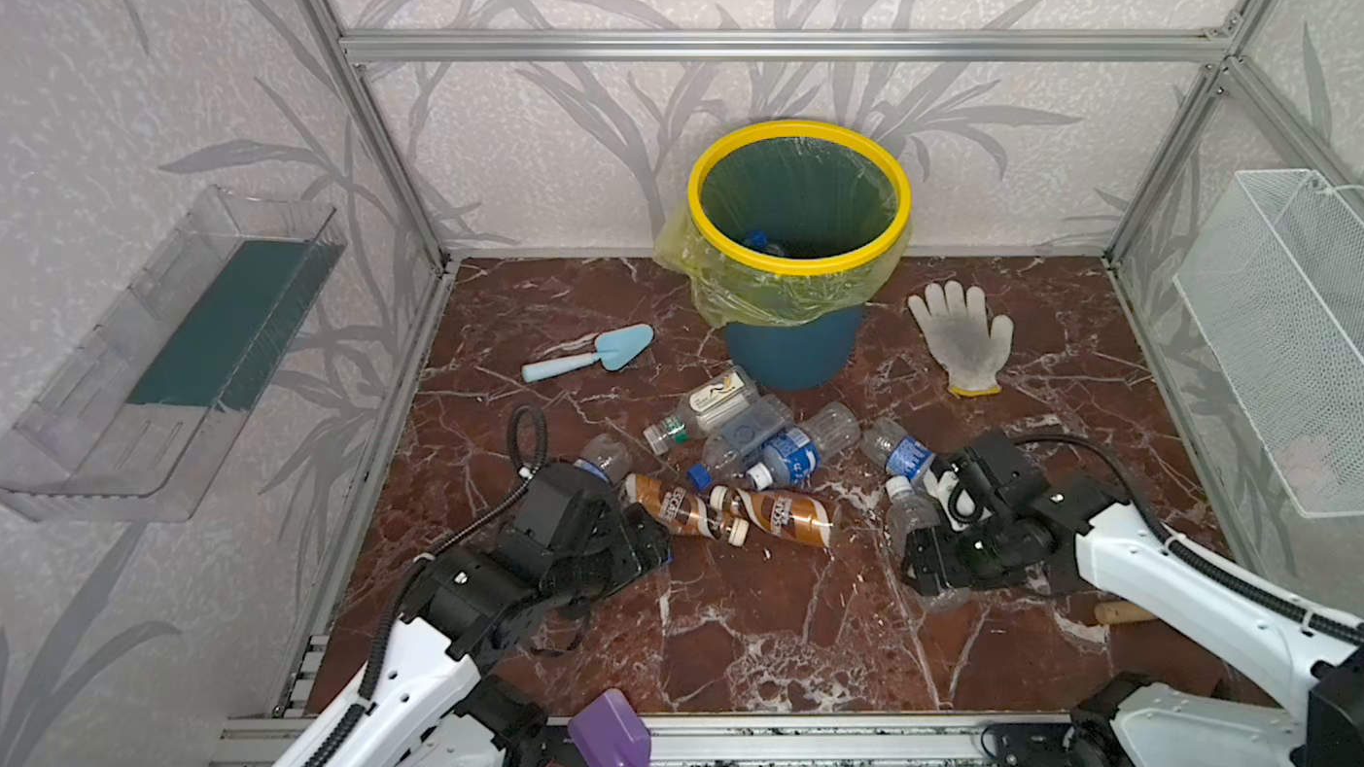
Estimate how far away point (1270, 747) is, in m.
0.49
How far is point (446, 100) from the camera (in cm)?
105.0
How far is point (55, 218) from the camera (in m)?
0.59
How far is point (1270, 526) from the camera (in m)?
0.94
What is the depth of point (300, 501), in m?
0.91
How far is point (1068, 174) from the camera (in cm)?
117.5
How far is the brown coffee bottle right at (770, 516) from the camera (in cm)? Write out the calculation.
Physical size ≈ 15.5 cm
Endpoints: (709, 516), (831, 516)
Size in the image = 831 - 709 = 122 px
Focal length ≈ 720 px
Distance = focal length · physical size / size in the image = 720 · 15.5 / 122 = 91.5 cm
